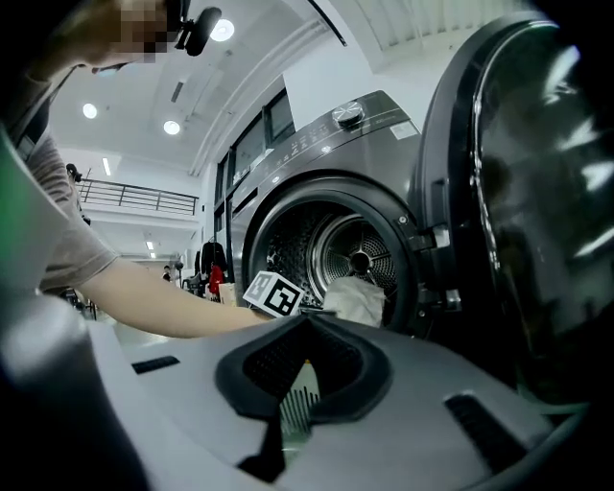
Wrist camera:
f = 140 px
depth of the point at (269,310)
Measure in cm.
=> 21.7
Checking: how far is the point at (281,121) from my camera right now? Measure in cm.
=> 246.5
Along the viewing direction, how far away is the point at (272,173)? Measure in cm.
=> 35.1
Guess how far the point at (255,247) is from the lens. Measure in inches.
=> 16.3
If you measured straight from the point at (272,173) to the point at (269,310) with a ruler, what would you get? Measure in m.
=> 0.322
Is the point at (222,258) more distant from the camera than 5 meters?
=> No
